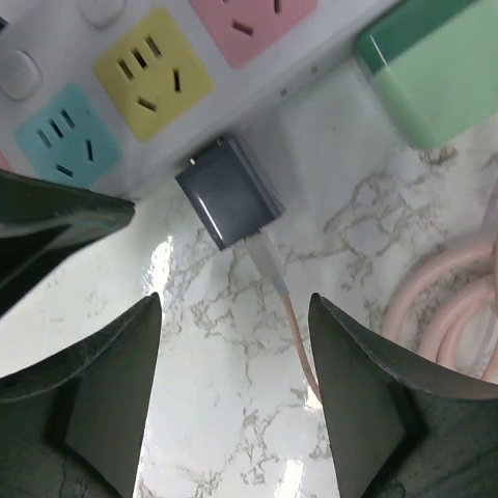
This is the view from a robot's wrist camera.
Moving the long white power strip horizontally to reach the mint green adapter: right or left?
right

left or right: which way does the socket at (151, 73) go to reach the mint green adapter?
right

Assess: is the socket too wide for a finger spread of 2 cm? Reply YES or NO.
YES

